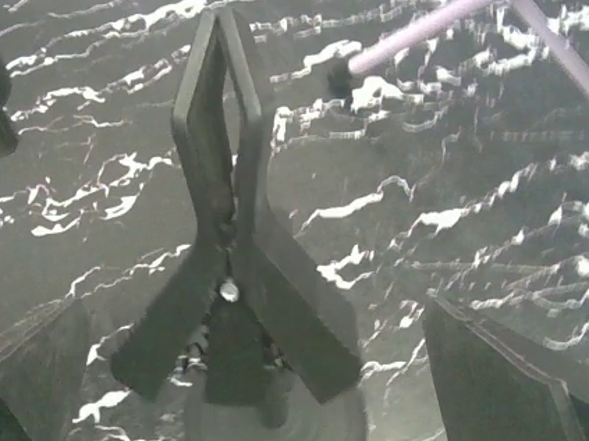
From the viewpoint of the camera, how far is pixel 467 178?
453mm

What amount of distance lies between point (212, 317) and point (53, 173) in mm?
379

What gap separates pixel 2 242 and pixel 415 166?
30.9 centimetres

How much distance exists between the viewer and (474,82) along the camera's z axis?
50.0 cm

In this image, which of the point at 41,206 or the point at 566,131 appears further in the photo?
the point at 566,131

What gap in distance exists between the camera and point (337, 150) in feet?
1.527

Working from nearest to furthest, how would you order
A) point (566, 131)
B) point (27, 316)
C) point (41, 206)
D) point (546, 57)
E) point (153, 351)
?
point (153, 351) → point (27, 316) → point (41, 206) → point (566, 131) → point (546, 57)

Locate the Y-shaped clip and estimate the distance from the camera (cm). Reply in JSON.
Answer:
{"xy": [231, 239], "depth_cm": 11.2}

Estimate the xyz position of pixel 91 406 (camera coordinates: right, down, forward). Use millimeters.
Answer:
(-127, 117, 368)

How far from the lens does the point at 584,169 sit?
45.8 cm

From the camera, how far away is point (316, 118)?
1.577 feet

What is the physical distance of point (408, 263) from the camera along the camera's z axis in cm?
41.8

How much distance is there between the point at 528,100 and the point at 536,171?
0.068 metres

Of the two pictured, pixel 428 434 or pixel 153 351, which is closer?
pixel 153 351

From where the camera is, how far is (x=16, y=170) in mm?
456

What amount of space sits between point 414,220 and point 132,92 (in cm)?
25.0

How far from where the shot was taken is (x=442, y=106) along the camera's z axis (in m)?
0.487

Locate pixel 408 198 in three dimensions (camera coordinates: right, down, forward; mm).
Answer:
(82, -16, 445)
